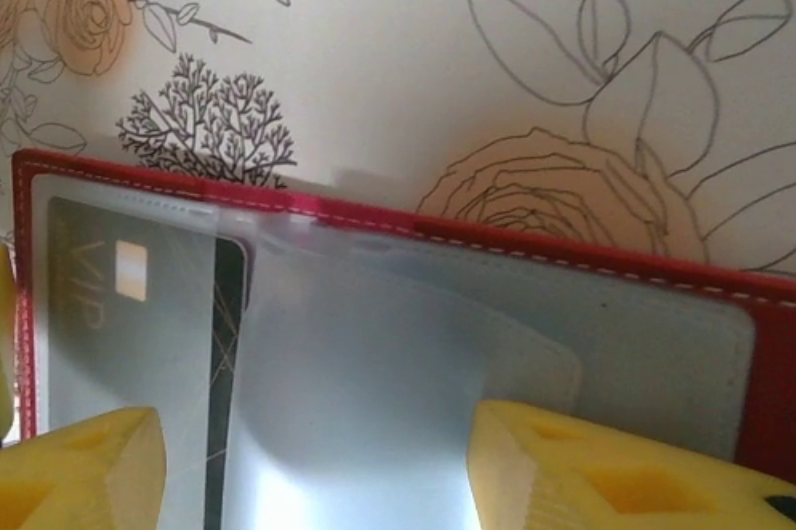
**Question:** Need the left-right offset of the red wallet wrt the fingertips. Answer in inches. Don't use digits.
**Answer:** two inches right

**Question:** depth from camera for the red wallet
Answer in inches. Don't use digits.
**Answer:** three inches

